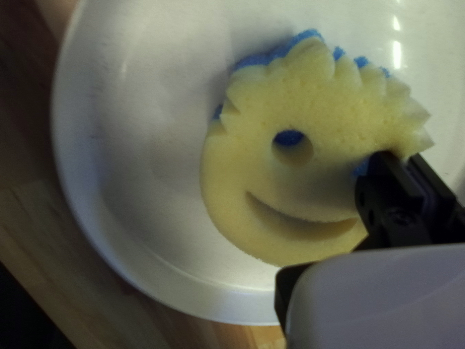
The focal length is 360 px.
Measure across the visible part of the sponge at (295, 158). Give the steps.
Physical size ≈ 10.0 cm
Endpoints: (233, 243), (367, 62)
Apparent size = √((367 - 233)² + (243 - 62)²) = 225 px
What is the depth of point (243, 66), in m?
0.14
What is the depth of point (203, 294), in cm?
23.4
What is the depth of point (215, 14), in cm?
15.4
